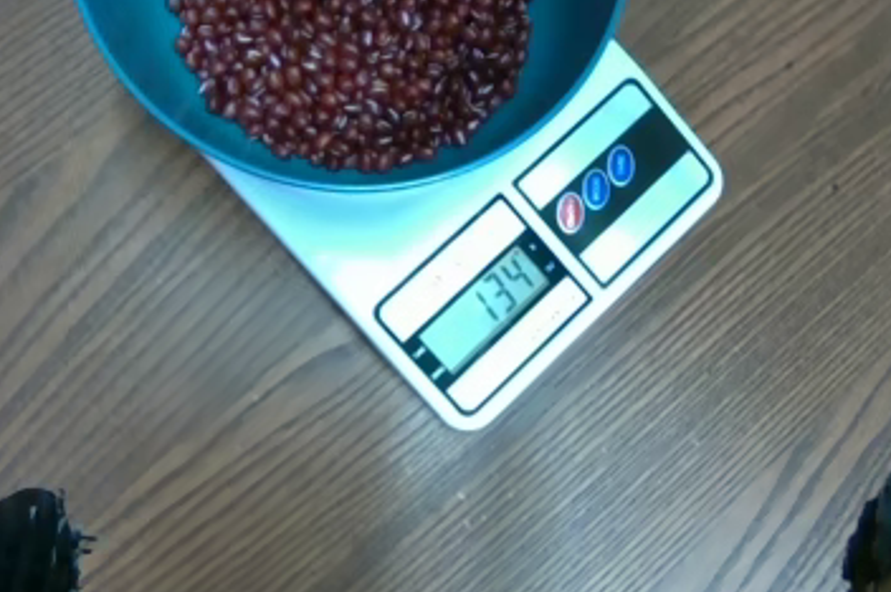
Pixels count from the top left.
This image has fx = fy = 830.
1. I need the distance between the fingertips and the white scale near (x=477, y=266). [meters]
Approximately 0.220 m.
